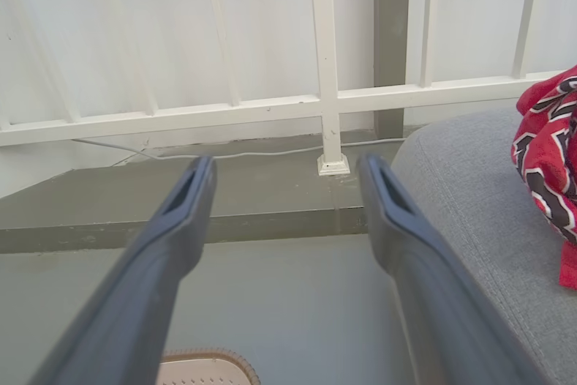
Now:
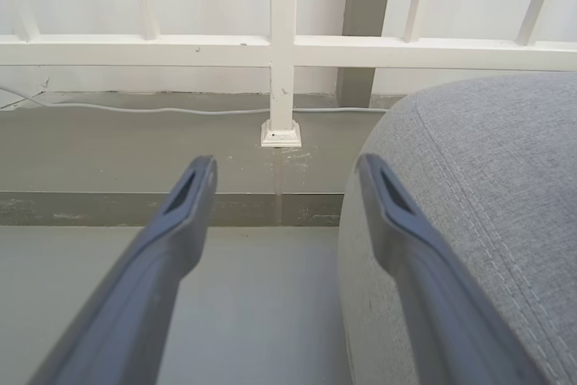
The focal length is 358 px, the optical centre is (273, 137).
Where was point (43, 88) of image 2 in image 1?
[144, 146]
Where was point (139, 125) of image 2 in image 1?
[224, 168]
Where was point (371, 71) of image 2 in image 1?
[400, 111]
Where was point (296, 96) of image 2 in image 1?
[342, 135]
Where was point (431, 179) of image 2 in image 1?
[425, 176]
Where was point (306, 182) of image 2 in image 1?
[356, 199]
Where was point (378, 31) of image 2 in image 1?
[402, 81]
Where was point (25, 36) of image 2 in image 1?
[150, 111]
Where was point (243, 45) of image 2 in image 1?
[300, 102]
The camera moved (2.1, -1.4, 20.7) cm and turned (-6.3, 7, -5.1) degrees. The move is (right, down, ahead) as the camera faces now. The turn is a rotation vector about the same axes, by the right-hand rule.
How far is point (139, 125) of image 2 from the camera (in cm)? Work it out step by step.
Match in image 1: (224, 168)
Lens distortion: small
Corrected for the turn = (224, 168) rotated by (6.3, -7, 5.1) degrees = (178, 122)
Disparity in x = 178 − 139 = 39 px
Pixels from centre = 178 − 273 = -95 px
Depth = (focal length × move right − pixels from centre × move ahead) ÷ disparity = (358 × 2.1 − (-95) × 20.7) ÷ 39 = (751.8 − (-1966.5)) ÷ 39 = 2718.3 ÷ 39 = 69.7 cm
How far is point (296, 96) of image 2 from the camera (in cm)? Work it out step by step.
Match in image 1: (342, 135)
Lens distortion: small
Corrected for the turn = (342, 135) rotated by (6.3, -7, 5.1) degrees = (299, 100)
Disparity in y = 100 − 96 = 4 px, too small to triangulate
Estimated depth ≈ 85.1 cm
